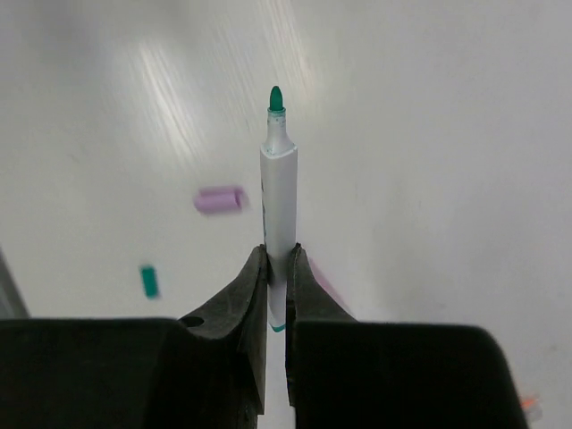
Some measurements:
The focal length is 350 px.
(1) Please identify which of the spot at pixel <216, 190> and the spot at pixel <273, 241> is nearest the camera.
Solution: The spot at pixel <273, 241>.
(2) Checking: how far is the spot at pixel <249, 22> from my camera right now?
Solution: 30.7 centimeters.
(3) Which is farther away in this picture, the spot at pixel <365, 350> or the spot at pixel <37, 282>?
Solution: The spot at pixel <37, 282>.
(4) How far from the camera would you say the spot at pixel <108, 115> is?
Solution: 32.2 centimeters.
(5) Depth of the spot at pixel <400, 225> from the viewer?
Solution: 32.9 centimeters.
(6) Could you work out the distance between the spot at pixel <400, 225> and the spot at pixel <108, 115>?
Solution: 29.0 centimeters.
